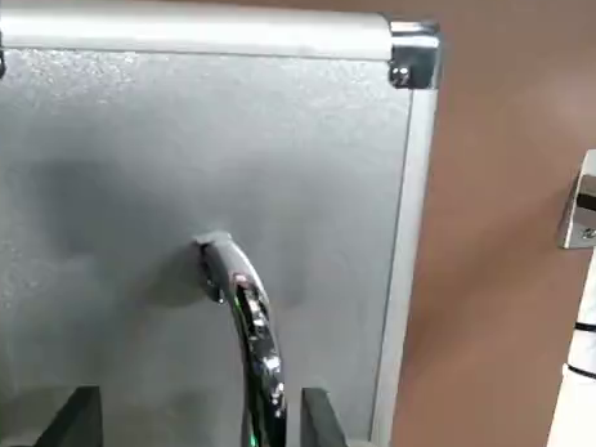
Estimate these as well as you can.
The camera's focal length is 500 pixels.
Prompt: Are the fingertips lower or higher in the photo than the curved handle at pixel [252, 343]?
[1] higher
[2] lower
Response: [2]

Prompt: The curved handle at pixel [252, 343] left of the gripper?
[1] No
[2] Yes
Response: [1]

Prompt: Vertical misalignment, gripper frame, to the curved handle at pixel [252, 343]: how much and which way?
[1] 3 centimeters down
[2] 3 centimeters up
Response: [2]

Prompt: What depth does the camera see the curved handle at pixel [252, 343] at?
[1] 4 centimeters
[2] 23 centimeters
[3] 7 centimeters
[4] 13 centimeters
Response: [4]

